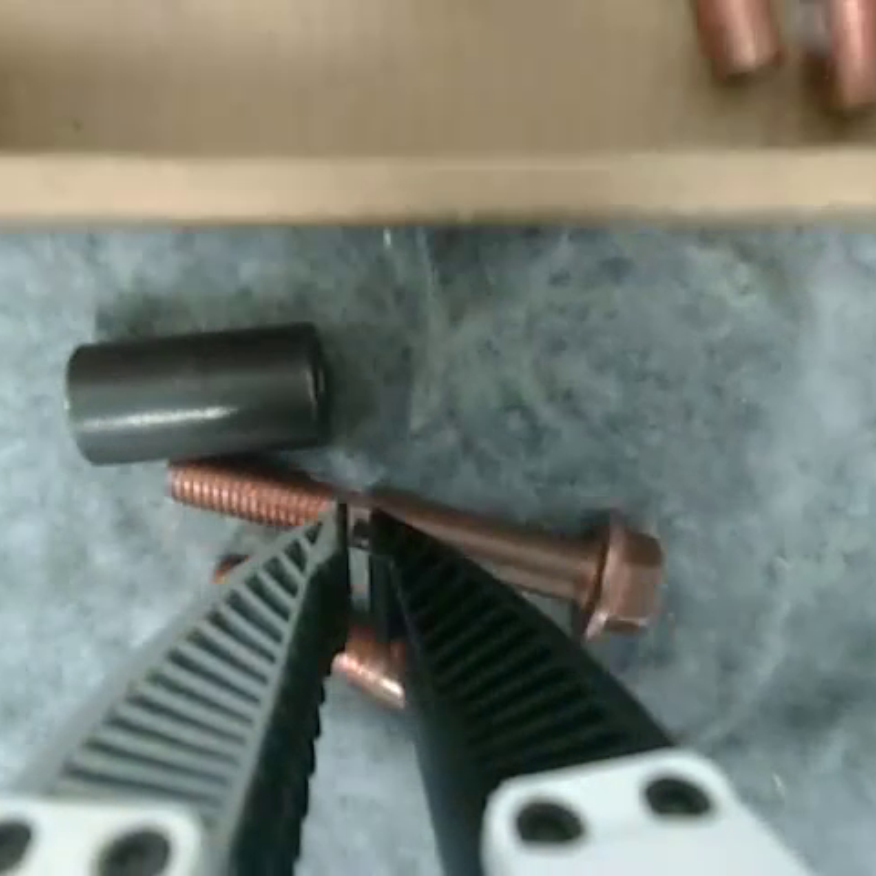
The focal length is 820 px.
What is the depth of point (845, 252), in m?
0.127
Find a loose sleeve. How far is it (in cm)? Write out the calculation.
Location: (196, 391)
Endpoints: (66, 408), (329, 382)
Size in pixels = √((329 − 66)² + (408 − 382)²) = 264 px
Real size ≈ 4.0 cm
Distance from the camera = focal length × real size ÷ size in pixels = 820 × 4.0 ÷ 264 = 12.4 cm
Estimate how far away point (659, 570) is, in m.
0.128
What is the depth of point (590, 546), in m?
0.132
